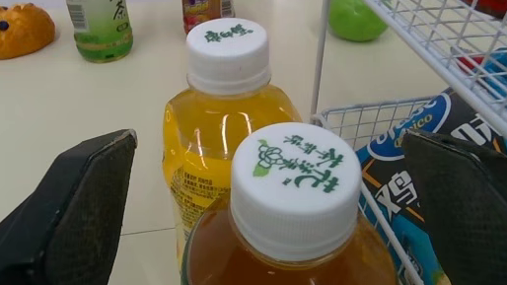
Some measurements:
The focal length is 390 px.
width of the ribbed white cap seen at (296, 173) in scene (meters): 0.028
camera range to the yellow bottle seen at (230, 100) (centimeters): 13.8
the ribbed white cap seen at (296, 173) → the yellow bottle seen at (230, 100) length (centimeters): 5.8
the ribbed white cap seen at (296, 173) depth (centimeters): 8.5
